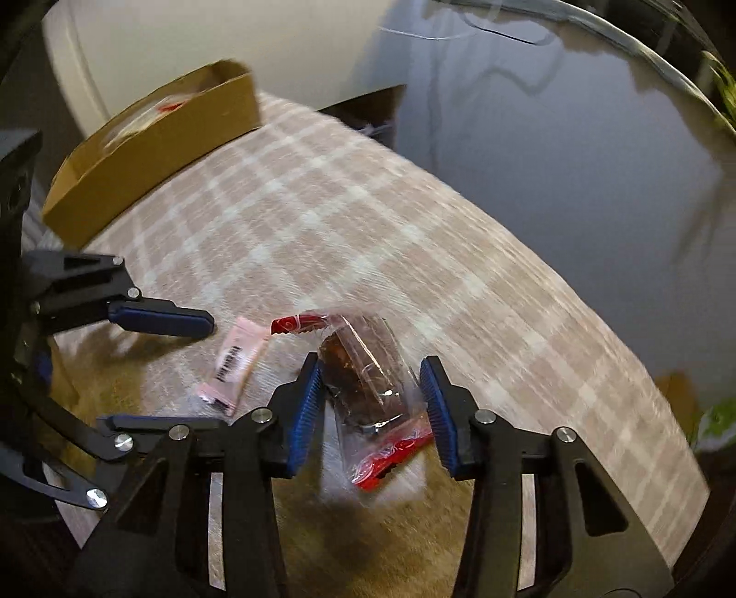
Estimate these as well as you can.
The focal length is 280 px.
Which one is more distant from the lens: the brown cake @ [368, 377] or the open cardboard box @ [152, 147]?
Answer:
the open cardboard box
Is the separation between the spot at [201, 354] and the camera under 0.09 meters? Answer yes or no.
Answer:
no
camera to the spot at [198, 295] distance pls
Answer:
about 0.149 meters
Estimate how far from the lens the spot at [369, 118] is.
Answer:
about 0.667 meters
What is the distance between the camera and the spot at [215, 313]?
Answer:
about 0.144 meters
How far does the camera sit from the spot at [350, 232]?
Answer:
about 0.168 meters
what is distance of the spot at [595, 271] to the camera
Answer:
about 0.463 meters
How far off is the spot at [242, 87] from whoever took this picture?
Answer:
about 0.190 meters
